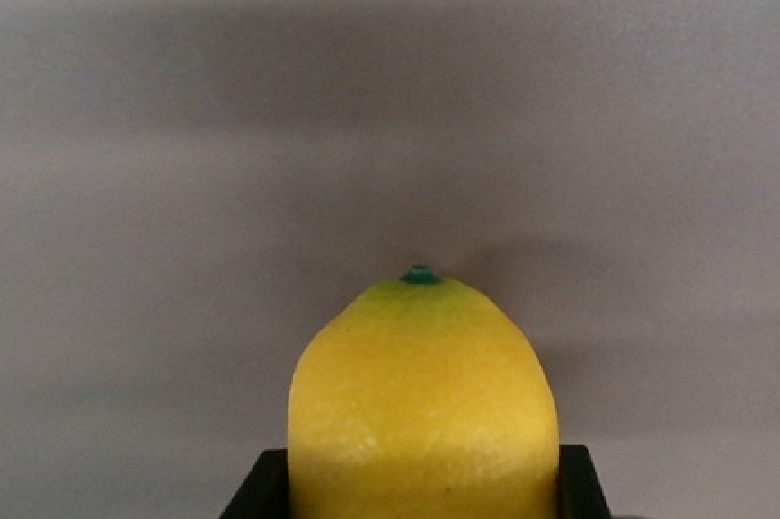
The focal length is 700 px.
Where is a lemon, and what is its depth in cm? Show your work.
Pixel: (423, 415)
Opposite edges: (288, 459), (556, 459)
Size in the image = 556 - 288 = 268 px
Real size ≈ 5.4 cm
Depth = focal length × real size / size in the image = 700 × 5.4 / 268 = 14.1 cm
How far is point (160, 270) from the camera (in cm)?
17.6
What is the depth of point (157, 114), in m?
0.163
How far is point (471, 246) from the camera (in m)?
0.173
